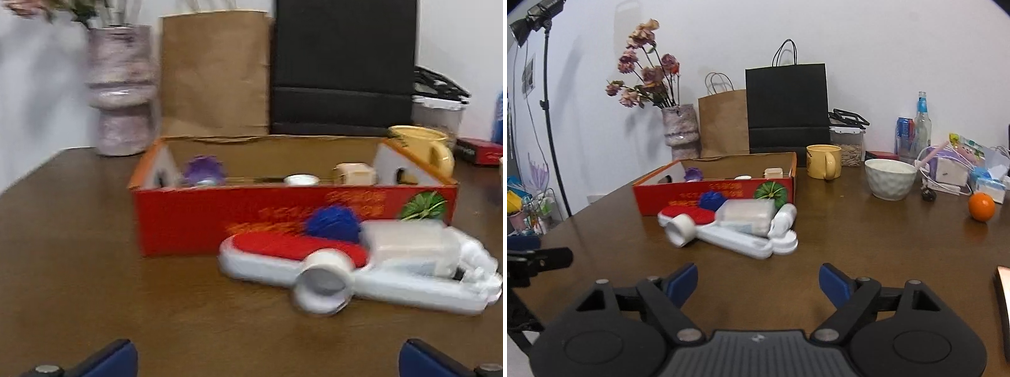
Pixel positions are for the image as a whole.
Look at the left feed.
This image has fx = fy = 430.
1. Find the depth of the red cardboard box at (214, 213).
39.9 centimeters
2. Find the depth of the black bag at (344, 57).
69.3 centimeters
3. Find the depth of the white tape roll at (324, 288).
33.0 centimeters
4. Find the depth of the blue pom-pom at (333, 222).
39.1 centimeters
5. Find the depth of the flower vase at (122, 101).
70.4 centimeters
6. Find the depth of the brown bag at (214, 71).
74.0 centimeters
